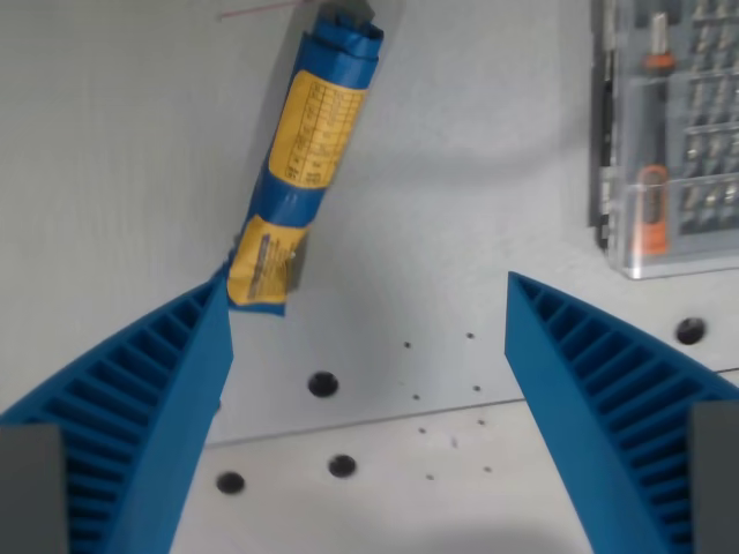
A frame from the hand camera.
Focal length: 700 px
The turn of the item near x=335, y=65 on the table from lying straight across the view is 69°.
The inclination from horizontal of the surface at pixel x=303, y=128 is 21°.
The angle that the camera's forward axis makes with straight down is 26°.
